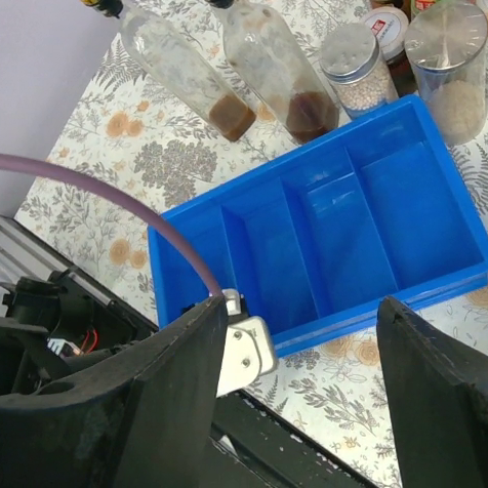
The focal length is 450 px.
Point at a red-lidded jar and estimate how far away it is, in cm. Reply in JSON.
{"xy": [387, 22], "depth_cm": 46.7}
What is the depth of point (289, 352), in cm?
49.3
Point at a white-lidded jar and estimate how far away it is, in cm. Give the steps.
Position in the image: (354, 67)
Endpoints: (337, 29), (374, 108)
Size in pixels = √((374 − 337)² + (108 − 29)²) = 87 px
Actual size ≈ 8.3 cm
Distance = focal length × actual size / size in pixels = 450 × 8.3 / 87 = 42.9 cm
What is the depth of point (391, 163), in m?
0.527
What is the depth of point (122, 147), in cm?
70.9
